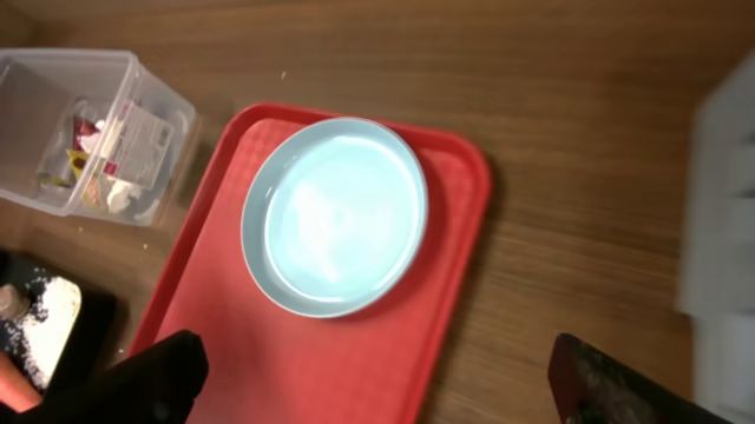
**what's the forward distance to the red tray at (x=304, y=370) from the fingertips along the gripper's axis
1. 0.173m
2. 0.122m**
1

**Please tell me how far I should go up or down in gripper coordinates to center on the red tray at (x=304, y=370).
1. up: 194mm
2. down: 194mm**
2

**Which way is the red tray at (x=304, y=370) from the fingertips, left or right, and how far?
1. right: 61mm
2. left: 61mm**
2

